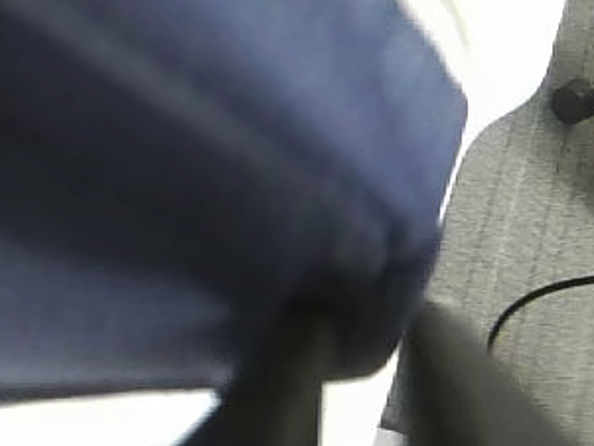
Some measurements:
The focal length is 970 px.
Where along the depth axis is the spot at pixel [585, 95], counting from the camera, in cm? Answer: 131.3 cm
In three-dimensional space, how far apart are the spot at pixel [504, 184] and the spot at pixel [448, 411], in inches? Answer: 46.8 in
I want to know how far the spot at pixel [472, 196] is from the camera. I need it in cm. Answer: 121.8 cm
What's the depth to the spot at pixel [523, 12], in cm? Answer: 37.4 cm
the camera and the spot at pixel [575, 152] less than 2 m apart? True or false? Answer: true
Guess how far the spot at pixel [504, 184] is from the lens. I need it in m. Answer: 1.250 m
